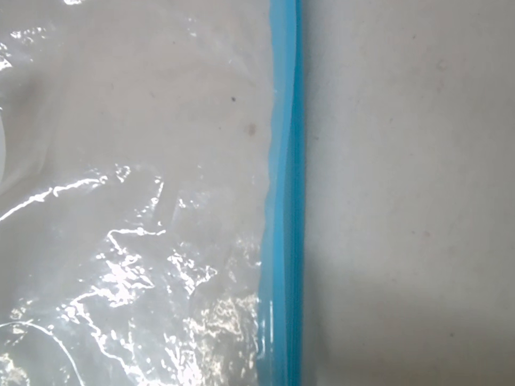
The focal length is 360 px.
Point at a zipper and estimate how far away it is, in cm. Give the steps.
Pixel: (284, 257)
Endpoints: (262, 244), (302, 245)
Size in the image = √((302 - 262)² + (245 - 244)²) = 40 px
Actual size ≈ 1.4 cm
Distance = focal length × actual size / size in the image = 360 × 1.4 / 40 = 12.6 cm
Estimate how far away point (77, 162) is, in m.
0.157
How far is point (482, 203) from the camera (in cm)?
10.3
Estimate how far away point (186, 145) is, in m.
0.138
